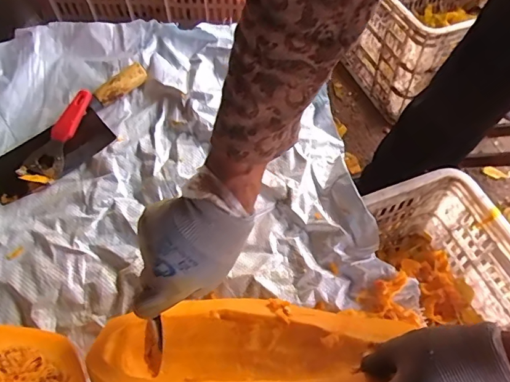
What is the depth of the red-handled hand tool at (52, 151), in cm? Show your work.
Edges: (92, 94), (24, 180)
Real span across the view ≈ 15.3 cm
Span in pixels = √((92 − 24)² + (180 − 94)²) = 110 px
Focal length ≈ 430 px
Depth = focal length × real span ÷ span in pixels = 430 × 15.3 ÷ 110 = 59.8 cm
